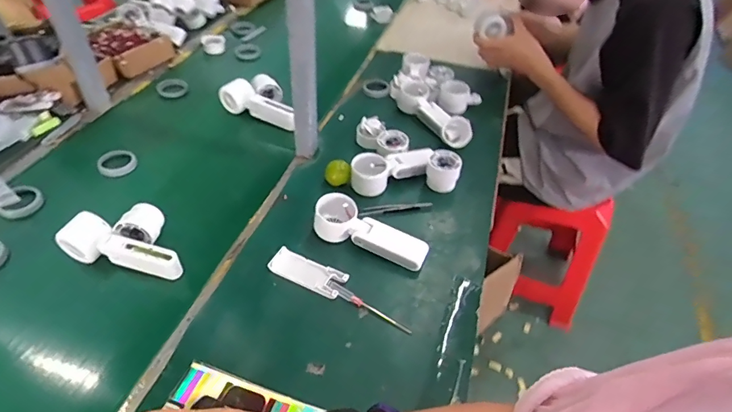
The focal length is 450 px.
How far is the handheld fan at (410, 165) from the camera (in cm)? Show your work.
Edges: (351, 174), (461, 169)
Real span across the view ≈ 18.2 cm
Span in the image = √((461 - 351)² + (174 - 169)²) = 110 px
Depth = focal length × real span / span in the image = 450 × 18.2 / 110 = 74.5 cm
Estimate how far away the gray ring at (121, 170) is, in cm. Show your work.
Edges: (96, 163), (138, 163)
Real span across the view ≈ 7.1 cm
Span in the image = 138 - 96 = 42 px
Depth = focal length × real span / span in the image = 450 × 7.1 / 42 = 76.1 cm
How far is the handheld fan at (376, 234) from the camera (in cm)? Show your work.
Edges: (314, 210), (429, 249)
Real span across the view ≈ 17.3 cm
Span in the image = √((429 - 314)² + (249 - 210)²) = 121 px
Depth = focal length × real span / span in the image = 450 × 17.3 / 121 = 64.3 cm
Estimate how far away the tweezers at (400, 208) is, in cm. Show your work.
Edges: (358, 213), (433, 203)
Real span across the view ≈ 11.7 cm
Span in the image = √((433 - 358)² + (213 - 203)²) = 76 px
Depth = focal length × real span / span in the image = 450 × 11.7 / 76 = 69.3 cm
